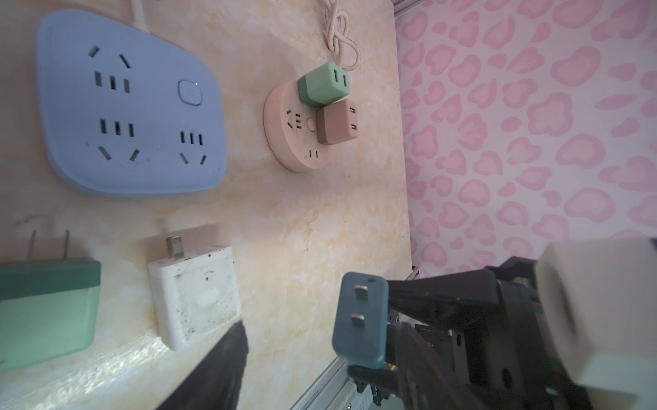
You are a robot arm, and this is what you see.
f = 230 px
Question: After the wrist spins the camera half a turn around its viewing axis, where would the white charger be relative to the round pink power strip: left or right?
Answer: right

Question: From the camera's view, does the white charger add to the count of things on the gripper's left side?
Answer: yes

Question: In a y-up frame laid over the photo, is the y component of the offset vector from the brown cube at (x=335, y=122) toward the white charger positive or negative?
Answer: negative

